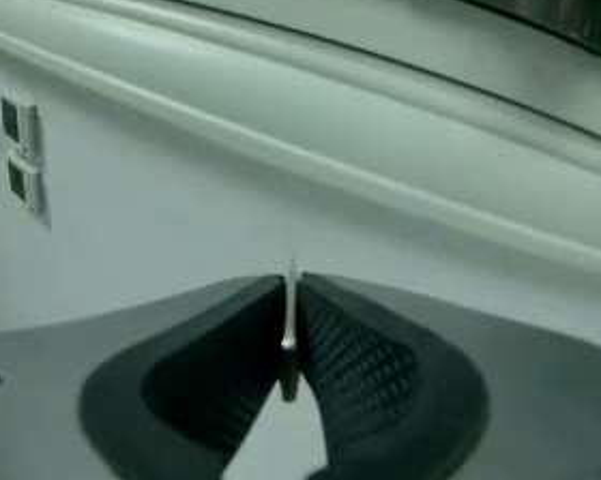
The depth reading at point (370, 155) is 24.8 cm.
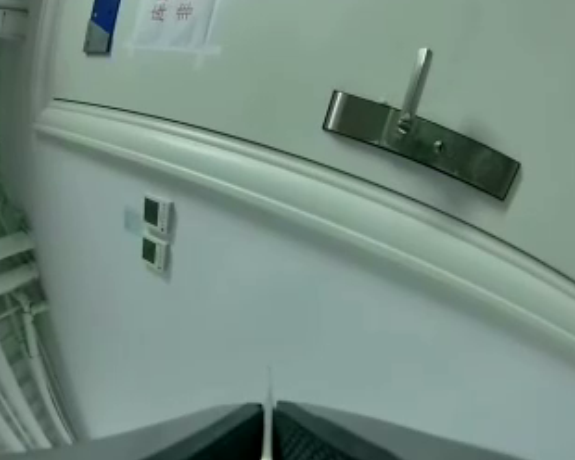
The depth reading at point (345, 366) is 58.5 cm.
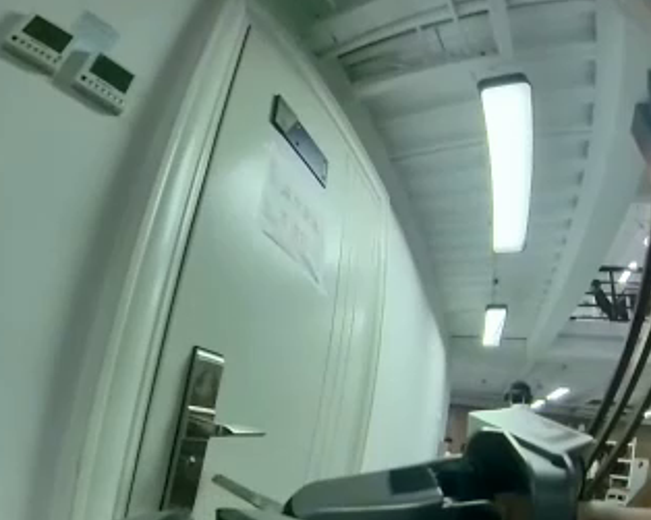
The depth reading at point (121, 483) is 30.7 cm.
